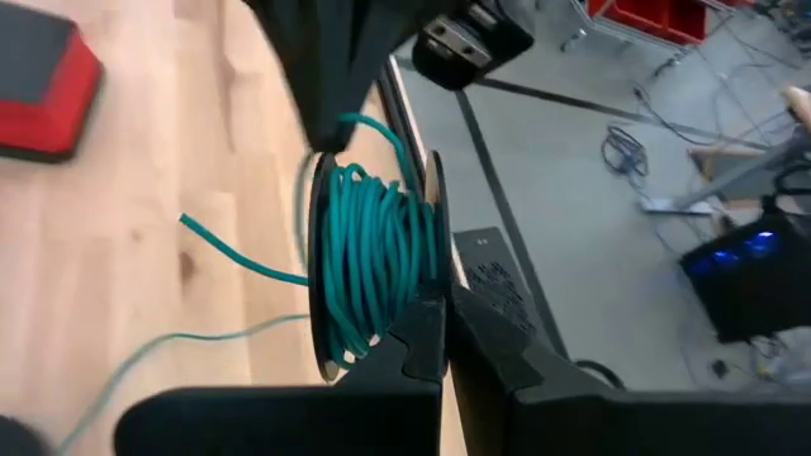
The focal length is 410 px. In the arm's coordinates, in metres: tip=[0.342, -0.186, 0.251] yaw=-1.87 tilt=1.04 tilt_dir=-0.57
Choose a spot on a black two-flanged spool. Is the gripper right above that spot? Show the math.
Black two-flanged spool: pixel (435, 191)
Where the gripper would land: (276, 441)
Gap right in the picture ≈ -0.006 m (as if seen from straight overhead; perspective puts the point's pixel right of the landing spot)
Gap up in the picture ≈ 0.032 m
Picture right, in the arm's axes = (cos(yaw), sin(yaw)) = (cos(-1.87), sin(-1.87)) = (-0.295, -0.956)
Picture up, in the arm's axes = (-sin(yaw), cos(yaw)) = (0.956, -0.295)
Move = gap right × picture right + gap up × picture up = -0.006 × (-0.295, -0.956) + 0.032 × (0.956, -0.295) = (0.032, -0.004) m
Target = tip + move = (0.342, -0.186) + (0.032, -0.004) = (0.374, -0.190) m
Distance to move = √(0.032² + (-0.004)²) = 0.032 m
Lined up (within 0.02 m)? 0.032 ≥ 0.02, so no
